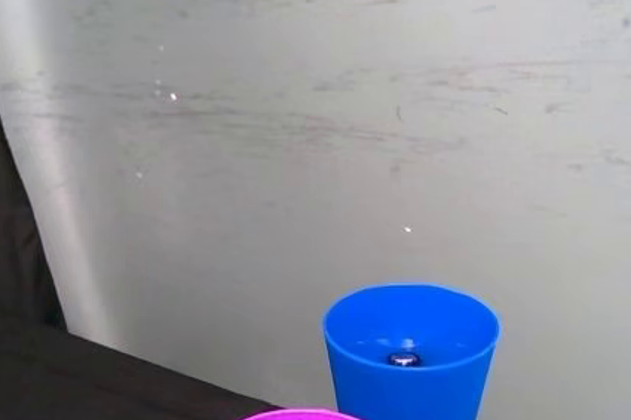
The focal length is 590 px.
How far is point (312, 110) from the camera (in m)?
0.648
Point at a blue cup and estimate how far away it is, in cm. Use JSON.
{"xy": [412, 348], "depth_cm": 24.3}
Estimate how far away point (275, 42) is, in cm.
64.0
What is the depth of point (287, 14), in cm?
61.8
